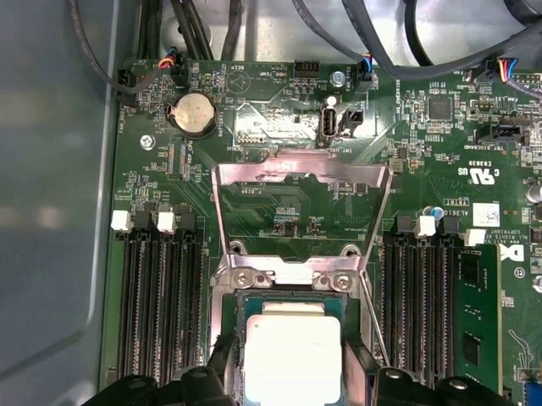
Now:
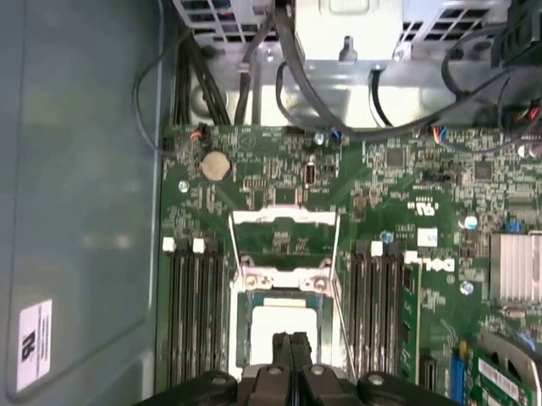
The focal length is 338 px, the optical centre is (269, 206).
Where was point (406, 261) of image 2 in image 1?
[470, 244]
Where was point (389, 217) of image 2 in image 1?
[434, 187]
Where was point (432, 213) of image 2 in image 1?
[491, 182]
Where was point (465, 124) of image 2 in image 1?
[526, 69]
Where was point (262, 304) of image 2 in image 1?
[259, 310]
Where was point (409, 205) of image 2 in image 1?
[460, 172]
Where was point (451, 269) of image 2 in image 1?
[520, 258]
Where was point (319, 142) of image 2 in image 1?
[338, 85]
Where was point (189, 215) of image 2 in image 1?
[154, 183]
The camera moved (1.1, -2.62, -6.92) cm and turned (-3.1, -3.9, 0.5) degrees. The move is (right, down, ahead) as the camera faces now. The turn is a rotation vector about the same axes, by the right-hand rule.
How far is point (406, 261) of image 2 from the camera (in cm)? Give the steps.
In image 1: (470, 244)
Lens distortion: small
Corrected for the turn = (470, 244) rotated by (3.1, 3.9, -0.5) degrees = (502, 225)
Disparity in x = 502 − 406 = 96 px
Pixels from centre = 502 − 269 = 233 px
Depth = (focal length × move right − pixels from centre × move ahead) ÷ disparity = (338 × 1.1 − 233 × (-6.92)) ÷ 96 = (371.8 − (-1612.36)) ÷ 96 = 1984.16 ÷ 96 = 20.7 cm
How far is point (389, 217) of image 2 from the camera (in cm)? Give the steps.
In image 1: (434, 187)
Lens distortion: small
Corrected for the turn = (434, 187) rotated by (3.1, 3.9, -0.5) degrees = (464, 166)
Disparity in x = 464 − 389 = 75 px
Pixels from centre = 464 − 269 = 195 px
Depth = (focal length × move right − pixels from centre × move ahead) ÷ disparity = (338 × 1.1 − 195 × (-6.92)) ÷ 75 = (371.8 − (-1349.4)) ÷ 75 = 1721.2 ÷ 75 = 22.9 cm
